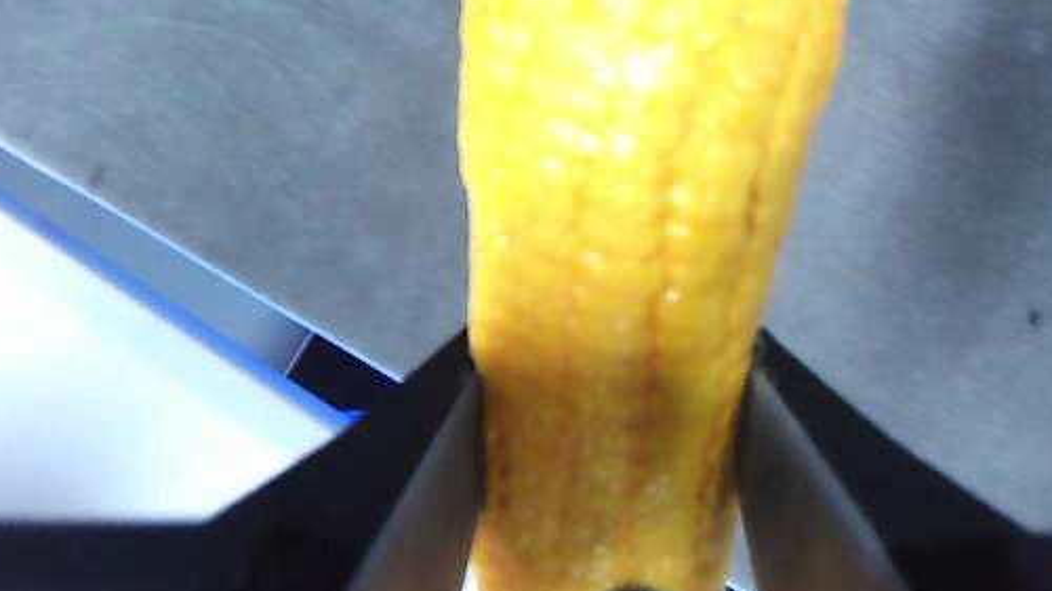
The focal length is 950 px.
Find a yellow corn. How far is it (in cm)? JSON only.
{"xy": [655, 11], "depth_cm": 9.0}
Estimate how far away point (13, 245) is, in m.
0.374
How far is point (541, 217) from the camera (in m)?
0.098
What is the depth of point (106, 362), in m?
0.363
